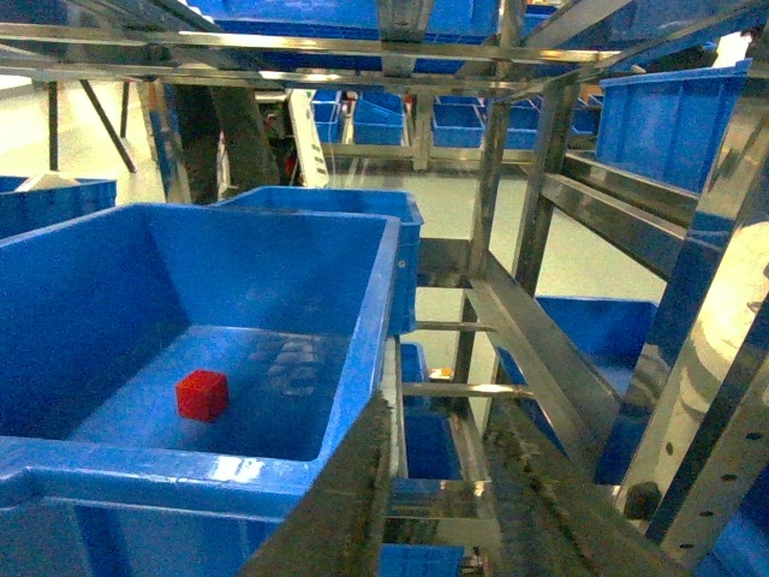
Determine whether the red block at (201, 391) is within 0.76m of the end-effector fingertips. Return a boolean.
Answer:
true
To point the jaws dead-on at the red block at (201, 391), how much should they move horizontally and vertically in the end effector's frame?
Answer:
left by 0.198m and down by 0.239m
